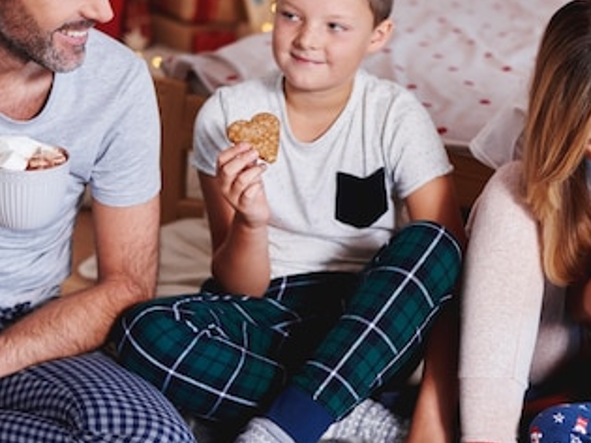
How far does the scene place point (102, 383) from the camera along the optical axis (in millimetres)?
1764

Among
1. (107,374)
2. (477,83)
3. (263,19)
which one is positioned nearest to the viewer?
(107,374)

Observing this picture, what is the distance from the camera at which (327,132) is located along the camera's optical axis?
6.77ft

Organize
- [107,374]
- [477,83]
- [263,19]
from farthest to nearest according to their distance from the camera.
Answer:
[263,19]
[477,83]
[107,374]

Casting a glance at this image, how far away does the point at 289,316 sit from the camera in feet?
6.79

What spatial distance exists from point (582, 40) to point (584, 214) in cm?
28

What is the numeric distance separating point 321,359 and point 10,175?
0.56m

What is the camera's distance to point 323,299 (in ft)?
6.85

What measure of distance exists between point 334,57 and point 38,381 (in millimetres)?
665

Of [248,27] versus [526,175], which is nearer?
[526,175]

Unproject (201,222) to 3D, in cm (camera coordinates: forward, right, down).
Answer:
(287, -21, 0)

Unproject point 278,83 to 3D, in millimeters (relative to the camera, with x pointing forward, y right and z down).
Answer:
(2106, -28, -231)

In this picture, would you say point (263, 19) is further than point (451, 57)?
Yes

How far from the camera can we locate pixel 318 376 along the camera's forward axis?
1.86m

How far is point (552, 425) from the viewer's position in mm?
1819

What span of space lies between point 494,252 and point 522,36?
125 centimetres

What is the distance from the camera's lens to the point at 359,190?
2.06m

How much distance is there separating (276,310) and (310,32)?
1.50ft

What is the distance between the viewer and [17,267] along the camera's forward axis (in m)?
1.92

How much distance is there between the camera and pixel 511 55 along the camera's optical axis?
288 centimetres

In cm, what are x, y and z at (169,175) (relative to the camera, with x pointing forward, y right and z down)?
(278, -28, -10)

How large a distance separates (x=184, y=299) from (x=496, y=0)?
174 centimetres

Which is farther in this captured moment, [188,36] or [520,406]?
[188,36]
